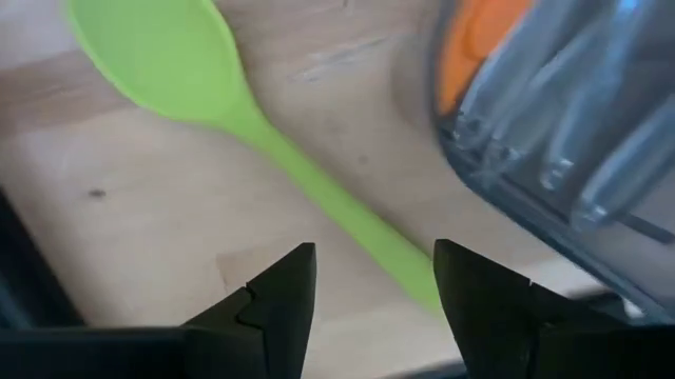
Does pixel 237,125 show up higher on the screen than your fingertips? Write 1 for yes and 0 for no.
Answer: 1
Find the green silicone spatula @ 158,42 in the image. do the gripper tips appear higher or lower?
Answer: lower
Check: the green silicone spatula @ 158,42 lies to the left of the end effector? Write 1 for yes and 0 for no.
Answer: 1
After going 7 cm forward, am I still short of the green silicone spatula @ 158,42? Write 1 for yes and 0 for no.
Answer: 0
